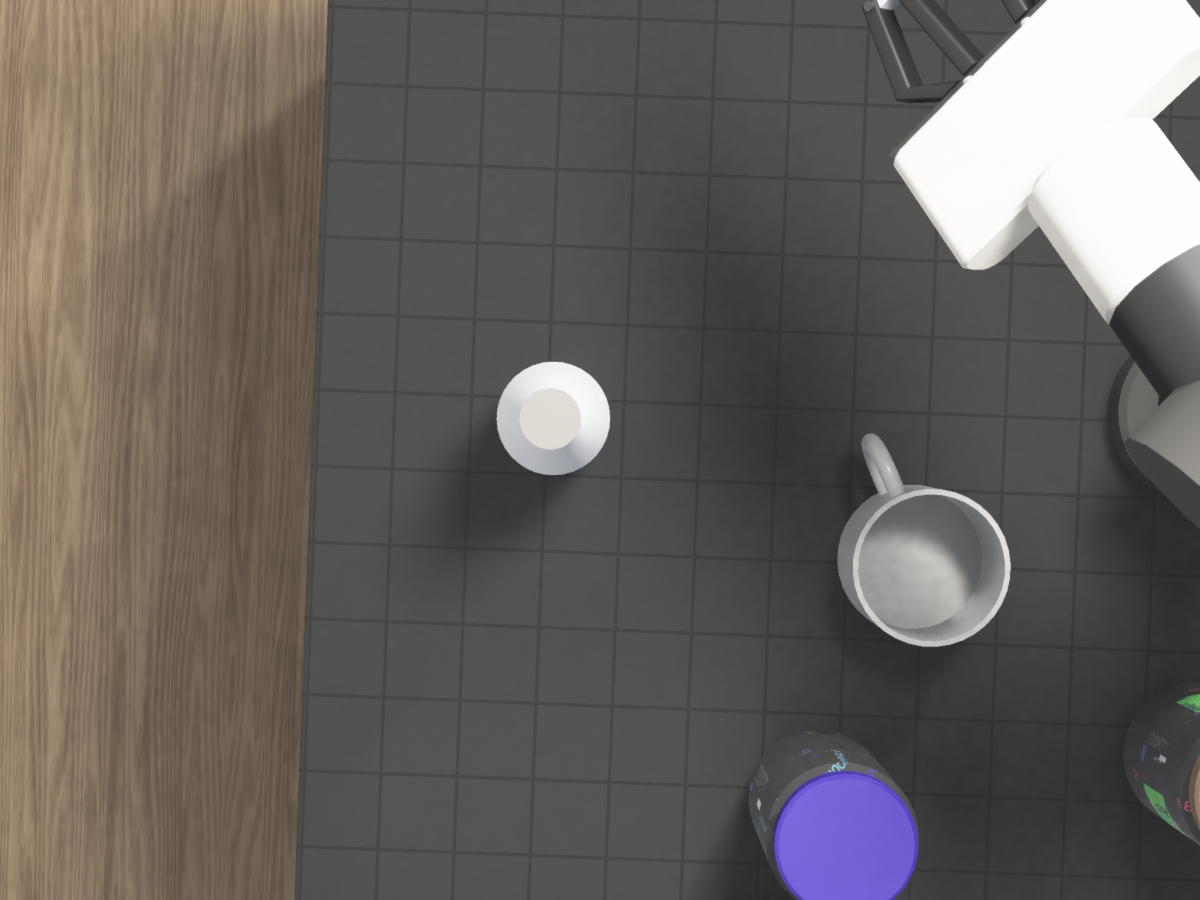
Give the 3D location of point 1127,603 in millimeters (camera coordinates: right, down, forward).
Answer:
(313, 91, 1323)

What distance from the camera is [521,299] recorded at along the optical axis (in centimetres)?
131.9

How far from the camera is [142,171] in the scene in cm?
217.6

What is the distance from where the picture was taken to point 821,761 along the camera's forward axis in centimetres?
120.2

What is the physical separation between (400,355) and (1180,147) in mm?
477

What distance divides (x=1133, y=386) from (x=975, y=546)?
13.1 cm

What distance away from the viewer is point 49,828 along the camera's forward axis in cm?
218.6

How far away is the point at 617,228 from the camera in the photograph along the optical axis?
131.8 cm

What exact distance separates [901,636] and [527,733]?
234 millimetres

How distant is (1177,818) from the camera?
3.986 ft

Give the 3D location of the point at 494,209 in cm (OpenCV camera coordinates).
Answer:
(-6.2, -14.2, 131.8)

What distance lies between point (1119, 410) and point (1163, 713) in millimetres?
175

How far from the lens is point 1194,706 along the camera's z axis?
1248mm

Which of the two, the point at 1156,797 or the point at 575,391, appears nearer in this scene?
the point at 575,391

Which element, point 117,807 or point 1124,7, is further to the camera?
point 117,807

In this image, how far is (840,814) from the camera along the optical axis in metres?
1.17

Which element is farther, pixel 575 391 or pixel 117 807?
pixel 117 807

